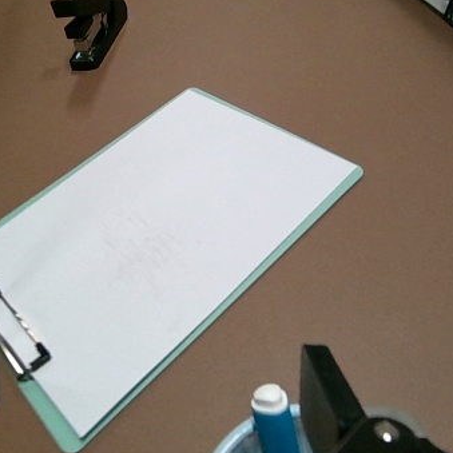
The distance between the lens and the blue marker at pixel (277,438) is 0.204 meters.
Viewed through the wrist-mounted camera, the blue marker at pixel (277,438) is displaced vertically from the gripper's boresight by 0.053 meters down.
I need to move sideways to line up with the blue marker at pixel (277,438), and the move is 0.047 meters to the right.
